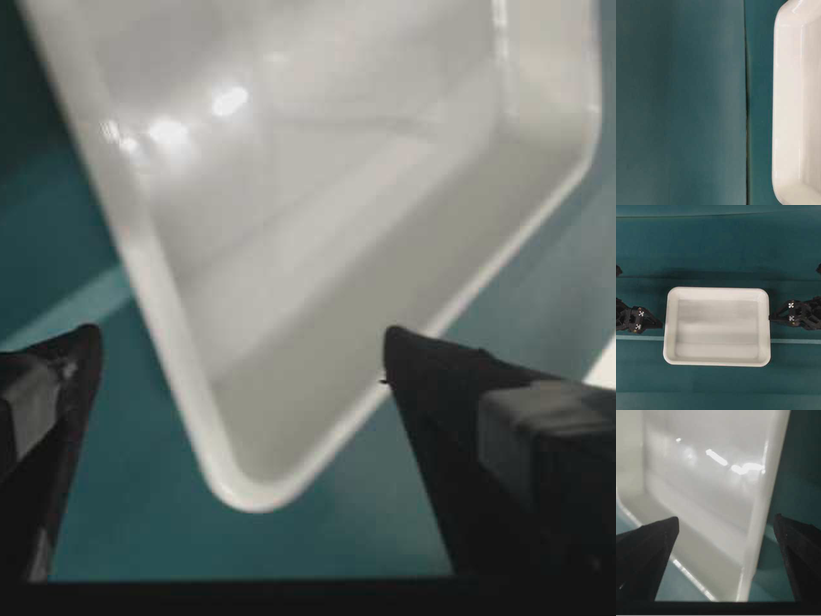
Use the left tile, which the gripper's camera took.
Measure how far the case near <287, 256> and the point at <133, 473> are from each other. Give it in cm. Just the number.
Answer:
9.6
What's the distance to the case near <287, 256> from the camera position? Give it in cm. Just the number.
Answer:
30.1
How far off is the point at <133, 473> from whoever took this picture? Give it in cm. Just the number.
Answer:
26.2
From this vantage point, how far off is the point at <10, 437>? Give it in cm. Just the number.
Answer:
10.6
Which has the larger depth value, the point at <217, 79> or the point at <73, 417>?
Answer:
point at <217, 79>
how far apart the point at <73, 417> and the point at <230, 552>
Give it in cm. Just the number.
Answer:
18.4
